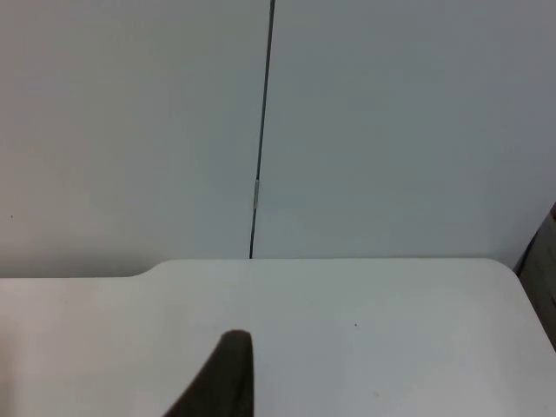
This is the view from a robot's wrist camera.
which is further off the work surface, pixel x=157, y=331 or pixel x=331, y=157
Pixel x=331, y=157.
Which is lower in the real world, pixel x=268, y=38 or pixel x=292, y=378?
Pixel x=292, y=378.
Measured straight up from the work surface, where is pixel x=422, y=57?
30.9cm.
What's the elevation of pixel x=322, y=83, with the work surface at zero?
27.6cm.
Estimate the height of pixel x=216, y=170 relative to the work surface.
15.7cm.
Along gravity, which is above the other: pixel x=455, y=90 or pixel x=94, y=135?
Pixel x=455, y=90.
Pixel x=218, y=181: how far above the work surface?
14.0cm.
